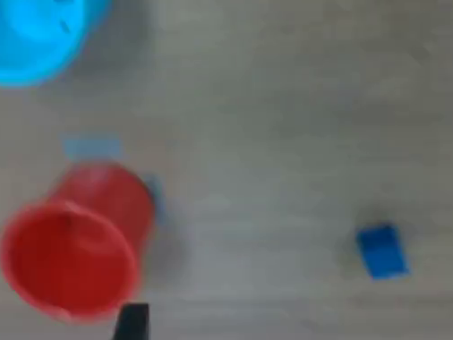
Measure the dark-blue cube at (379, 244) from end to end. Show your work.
True size ~ 3.5 cm
Edges: (374, 226), (388, 277)
Size in the image = sqrt((388 - 374)**2 + (277 - 226)**2) = 53 px
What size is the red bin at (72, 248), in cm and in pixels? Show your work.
True size ~ 10.7 cm
Edges: (23, 297), (149, 194)
Size in the image = sqrt((149 - 23)**2 + (297 - 194)**2) = 163 px
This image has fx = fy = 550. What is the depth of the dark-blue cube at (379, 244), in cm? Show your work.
Depth = focal length * true size / size in the image = 550 * 3.5 / 53 = 36.3 cm
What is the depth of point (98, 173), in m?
0.39
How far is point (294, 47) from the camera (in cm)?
34.3
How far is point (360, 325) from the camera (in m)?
0.42
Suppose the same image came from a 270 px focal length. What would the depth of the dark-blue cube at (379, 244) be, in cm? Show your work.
Depth = focal length * true size / size in the image = 270 * 3.5 / 53 = 17.8 cm
